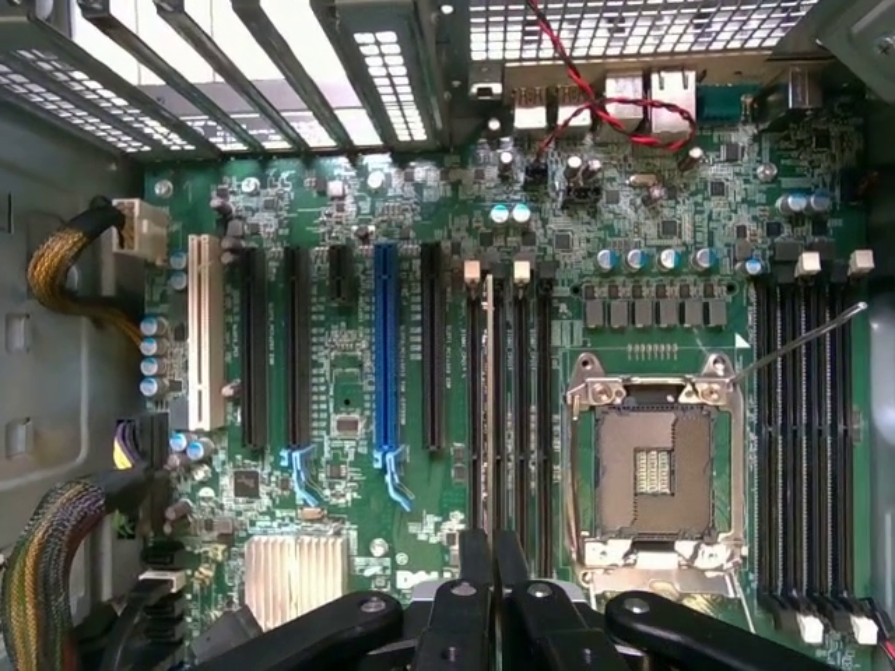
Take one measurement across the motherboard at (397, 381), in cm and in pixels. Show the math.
Physical size ≈ 31.7 cm
Opposite edges: (143, 383), (866, 378)
Apparent size = √((866 − 143)² + (383 − 378)²) = 723 px
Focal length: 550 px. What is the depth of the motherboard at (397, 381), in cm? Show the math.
Distance = focal length × physical size / apparent size = 550 × 31.7 / 723 = 24.1 cm
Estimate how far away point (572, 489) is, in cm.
24.2
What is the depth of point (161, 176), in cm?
25.7
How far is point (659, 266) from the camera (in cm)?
23.9
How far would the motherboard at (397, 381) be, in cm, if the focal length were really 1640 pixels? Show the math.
Distance = focal length × physical size / apparent size = 1640 × 31.7 / 723 = 71.9 cm
